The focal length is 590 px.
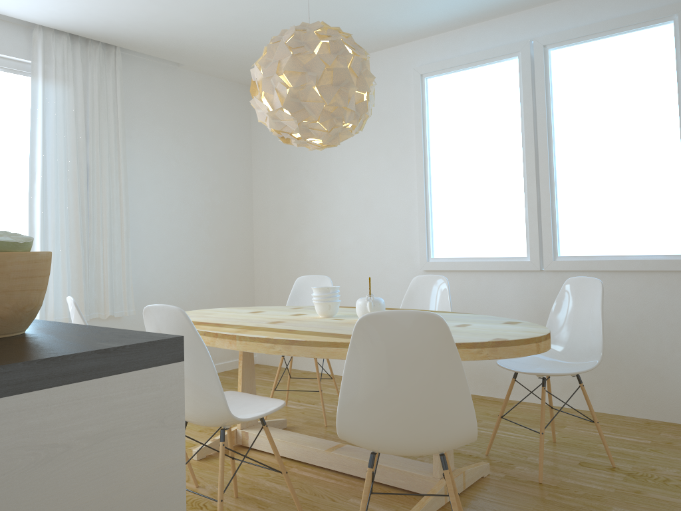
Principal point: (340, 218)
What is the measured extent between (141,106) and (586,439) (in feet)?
13.1

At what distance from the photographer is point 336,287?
10.1 ft

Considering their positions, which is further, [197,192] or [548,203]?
[197,192]

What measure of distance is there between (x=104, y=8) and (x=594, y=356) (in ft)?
11.8

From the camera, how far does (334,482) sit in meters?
2.74

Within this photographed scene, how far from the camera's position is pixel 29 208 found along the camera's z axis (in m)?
4.07

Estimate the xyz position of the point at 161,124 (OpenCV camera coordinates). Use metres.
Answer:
(-1.51, -0.80, 4.97)

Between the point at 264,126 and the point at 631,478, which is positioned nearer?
the point at 631,478

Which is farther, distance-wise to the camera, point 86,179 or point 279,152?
point 279,152

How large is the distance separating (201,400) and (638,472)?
2074 mm

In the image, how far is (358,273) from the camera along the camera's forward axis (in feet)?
16.2

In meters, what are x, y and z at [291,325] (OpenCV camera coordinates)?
(-0.23, 0.51, 2.77)

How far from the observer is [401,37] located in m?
4.56

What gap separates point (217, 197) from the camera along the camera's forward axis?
540 cm

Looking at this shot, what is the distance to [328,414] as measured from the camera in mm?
3865

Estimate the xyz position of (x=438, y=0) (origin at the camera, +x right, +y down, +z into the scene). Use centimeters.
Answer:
(65, -144, 390)

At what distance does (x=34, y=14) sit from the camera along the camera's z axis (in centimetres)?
393

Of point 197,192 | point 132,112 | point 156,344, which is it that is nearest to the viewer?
point 156,344

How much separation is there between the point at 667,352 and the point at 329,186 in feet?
9.30

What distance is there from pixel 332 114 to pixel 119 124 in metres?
2.48

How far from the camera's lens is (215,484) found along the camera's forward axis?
9.04 feet

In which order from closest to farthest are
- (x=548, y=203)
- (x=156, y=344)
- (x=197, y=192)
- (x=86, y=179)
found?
(x=156, y=344) → (x=548, y=203) → (x=86, y=179) → (x=197, y=192)

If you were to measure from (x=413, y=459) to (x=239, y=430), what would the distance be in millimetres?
974
